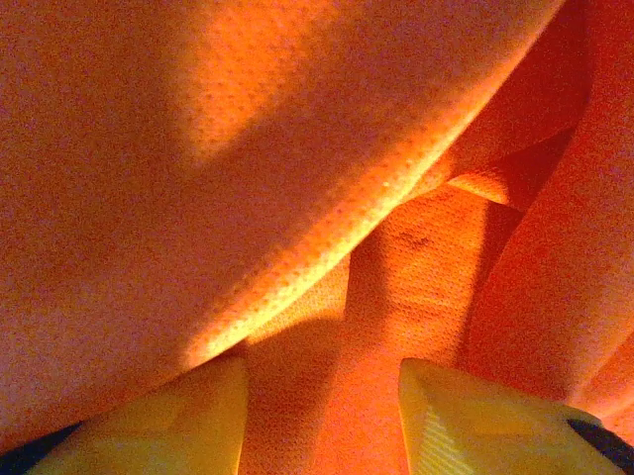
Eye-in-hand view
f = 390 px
The surface at 408,153 or the surface at 463,214: which one is nearer the camera?
(1) the surface at 463,214 (2) the surface at 408,153
(2) the surface at 408,153
depth from camera for the surface at 523,204
(1) 3.8 cm (2) 10.4 cm (3) 6.3 cm
(2) 10.4 cm
Which is more close to camera, the surface at 589,74 or the surface at 461,278?
(1) the surface at 589,74 (2) the surface at 461,278
(1) the surface at 589,74
Tell me the distance from the viewpoint to the surface at 558,107.
(1) 9.5 cm (2) 15.2 cm (3) 5.9 cm
(1) 9.5 cm
